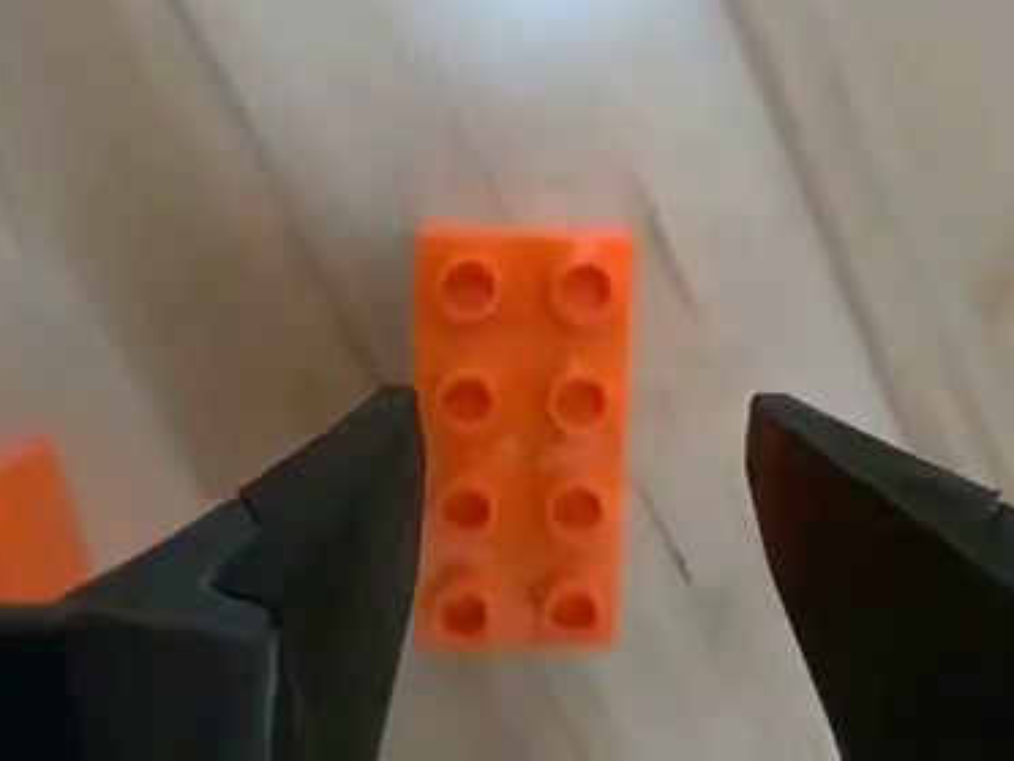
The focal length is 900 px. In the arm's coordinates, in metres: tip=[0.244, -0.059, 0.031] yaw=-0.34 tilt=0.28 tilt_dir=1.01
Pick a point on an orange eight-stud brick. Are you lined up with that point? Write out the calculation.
Orange eight-stud brick: at (521, 435)
Going straight down, the gripper lands at: (590, 405)
Error right in the picture: about -0.009 m
Error up in the picture: about -0.004 m
Picture right, in the arm's axes = (cos(yaw), sin(yaw)) = (cos(-0.34), sin(-0.34)) = (0.943, -0.333)
Picture up, in the arm's axes = (-sin(yaw), cos(yaw)) = (0.333, 0.943)
Move = error right * picture right + error up * picture up = -0.009 * (0.943, -0.333) + (-0.004) * (0.333, 0.943) = (-0.010, -0.001) m
Target = tip + move = (0.244, -0.059) + (-0.010, -0.001) = (0.234, -0.060) m
Distance to move = sqrt((-0.010)^2 + (-0.001)^2) = 0.010 m
Lined up (within 0.02 m)? 0.010 < 0.02, so yes
